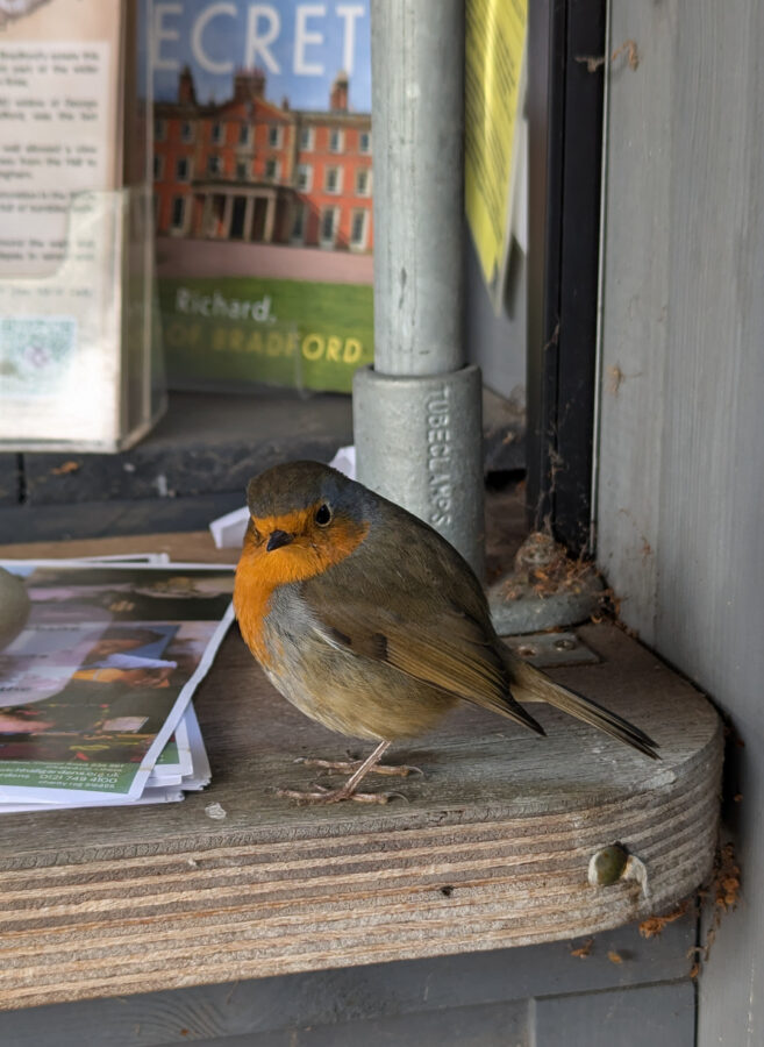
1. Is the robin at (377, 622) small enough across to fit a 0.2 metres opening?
Yes.
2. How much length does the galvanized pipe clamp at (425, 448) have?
Around 0.074 metres.
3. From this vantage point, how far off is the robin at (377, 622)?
Around 0.519 metres.
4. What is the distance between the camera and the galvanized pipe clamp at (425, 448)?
Around 0.592 metres.
